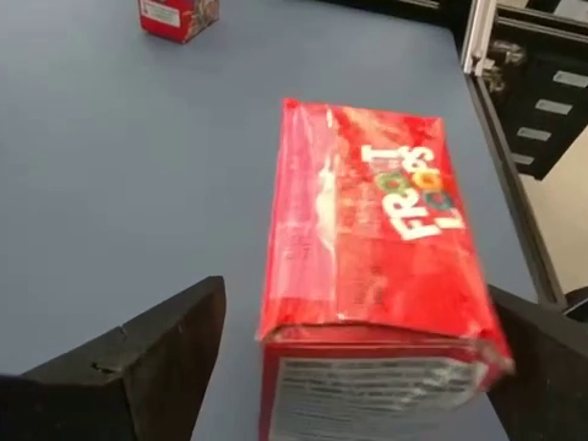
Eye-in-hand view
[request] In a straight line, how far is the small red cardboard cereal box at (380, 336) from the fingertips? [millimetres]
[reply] Approx. 48 millimetres
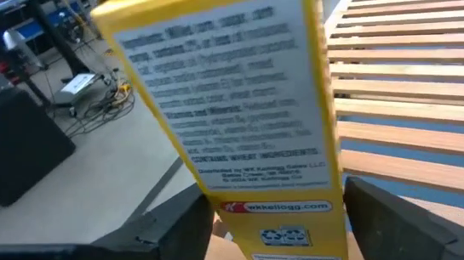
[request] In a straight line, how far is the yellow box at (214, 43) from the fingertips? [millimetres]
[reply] Approx. 69 millimetres
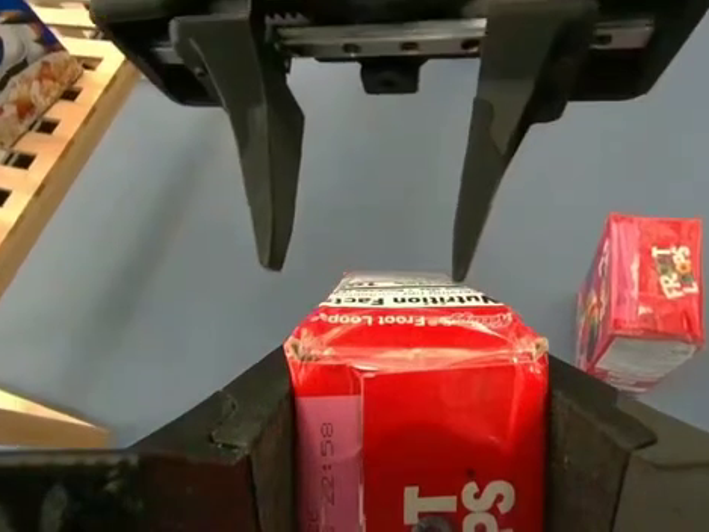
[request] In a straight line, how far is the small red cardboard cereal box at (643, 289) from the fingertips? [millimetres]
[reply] Approx. 182 millimetres
